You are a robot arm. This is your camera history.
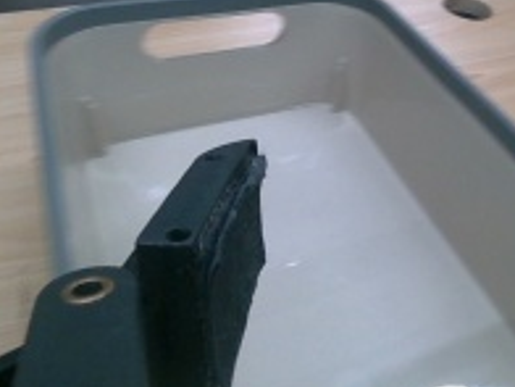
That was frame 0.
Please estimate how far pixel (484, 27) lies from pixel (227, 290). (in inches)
About 19.3 inches
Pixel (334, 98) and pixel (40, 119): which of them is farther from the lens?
Pixel (334, 98)
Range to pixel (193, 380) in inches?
About 3.0 inches
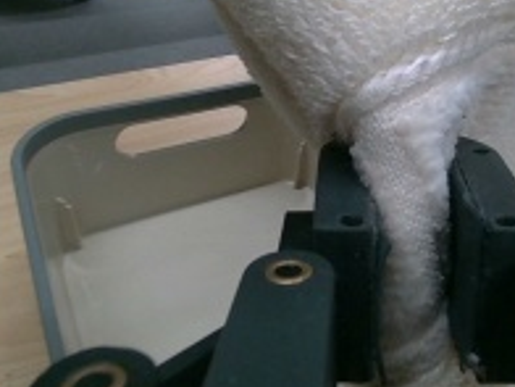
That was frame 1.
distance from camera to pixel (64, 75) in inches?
About 61.2 inches
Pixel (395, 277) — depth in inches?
About 3.4 inches
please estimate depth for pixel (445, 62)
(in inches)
About 3.4 inches
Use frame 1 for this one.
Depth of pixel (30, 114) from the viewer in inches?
About 19.0 inches
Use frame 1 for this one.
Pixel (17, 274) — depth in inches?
About 14.4 inches
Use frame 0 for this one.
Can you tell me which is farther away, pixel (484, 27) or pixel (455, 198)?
Pixel (484, 27)
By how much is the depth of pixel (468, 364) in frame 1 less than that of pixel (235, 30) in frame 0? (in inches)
14.3 inches
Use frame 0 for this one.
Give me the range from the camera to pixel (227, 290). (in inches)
About 3.2 inches
